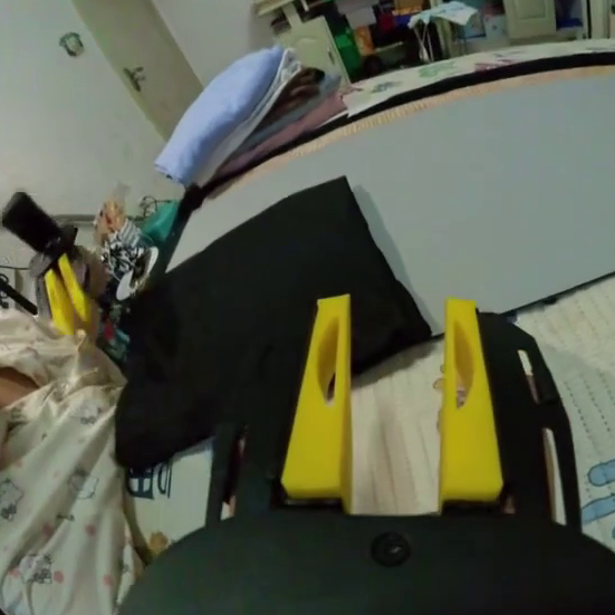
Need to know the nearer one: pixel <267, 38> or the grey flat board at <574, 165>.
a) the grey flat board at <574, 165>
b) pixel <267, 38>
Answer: a)
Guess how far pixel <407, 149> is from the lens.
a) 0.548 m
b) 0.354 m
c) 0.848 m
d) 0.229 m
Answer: a)
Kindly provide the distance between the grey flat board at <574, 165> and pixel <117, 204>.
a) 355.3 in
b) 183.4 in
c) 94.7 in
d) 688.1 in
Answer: c)
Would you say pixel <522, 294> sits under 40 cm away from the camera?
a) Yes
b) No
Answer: a)
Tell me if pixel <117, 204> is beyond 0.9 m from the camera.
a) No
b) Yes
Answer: b)
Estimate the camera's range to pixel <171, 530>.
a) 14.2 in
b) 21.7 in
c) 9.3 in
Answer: a)
